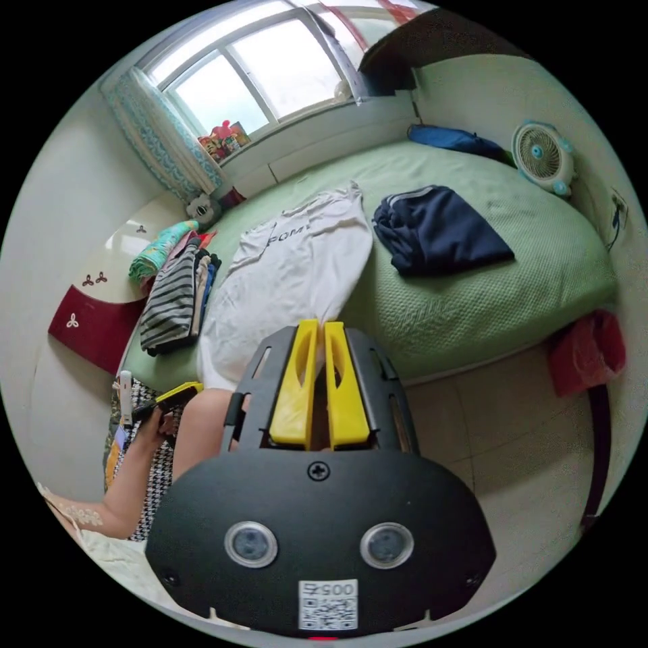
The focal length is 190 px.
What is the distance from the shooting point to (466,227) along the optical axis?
0.285m

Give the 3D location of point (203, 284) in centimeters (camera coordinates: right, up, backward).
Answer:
(-42.4, 15.3, -56.8)

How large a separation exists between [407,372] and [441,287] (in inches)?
6.00

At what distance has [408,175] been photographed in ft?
1.676

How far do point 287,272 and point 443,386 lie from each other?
2.115 feet

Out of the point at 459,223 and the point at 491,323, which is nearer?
the point at 491,323

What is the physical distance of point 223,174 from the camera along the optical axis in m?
1.181

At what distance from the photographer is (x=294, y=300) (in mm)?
384

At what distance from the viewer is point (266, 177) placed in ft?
4.184

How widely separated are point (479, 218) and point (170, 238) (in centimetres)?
145.2

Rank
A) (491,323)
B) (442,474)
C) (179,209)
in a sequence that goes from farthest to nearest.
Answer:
(179,209) → (491,323) → (442,474)

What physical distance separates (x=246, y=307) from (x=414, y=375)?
411 millimetres

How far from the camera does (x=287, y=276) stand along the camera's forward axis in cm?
44.7

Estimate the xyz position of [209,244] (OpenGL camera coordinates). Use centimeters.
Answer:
(-78.2, 56.9, -106.2)

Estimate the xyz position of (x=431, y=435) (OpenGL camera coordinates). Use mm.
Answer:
(364, -364, -527)

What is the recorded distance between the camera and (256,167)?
1.189 metres

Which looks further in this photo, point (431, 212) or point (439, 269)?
point (431, 212)

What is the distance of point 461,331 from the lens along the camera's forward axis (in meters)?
0.251

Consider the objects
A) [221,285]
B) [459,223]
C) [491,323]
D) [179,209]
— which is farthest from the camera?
[179,209]

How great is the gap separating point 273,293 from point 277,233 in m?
0.306

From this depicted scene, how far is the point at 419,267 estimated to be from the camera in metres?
0.273

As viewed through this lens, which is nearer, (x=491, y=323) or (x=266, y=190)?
(x=491, y=323)

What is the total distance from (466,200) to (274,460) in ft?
1.972
